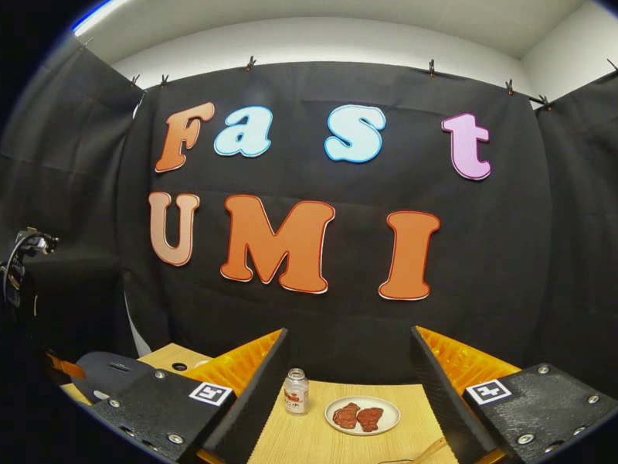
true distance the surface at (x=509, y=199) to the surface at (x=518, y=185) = 8.0 cm
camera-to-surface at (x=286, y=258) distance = 74.1 cm
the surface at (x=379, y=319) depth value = 69.0 cm
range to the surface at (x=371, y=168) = 70.2 cm
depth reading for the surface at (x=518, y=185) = 60.6 cm
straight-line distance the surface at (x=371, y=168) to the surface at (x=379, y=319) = 52.1 cm
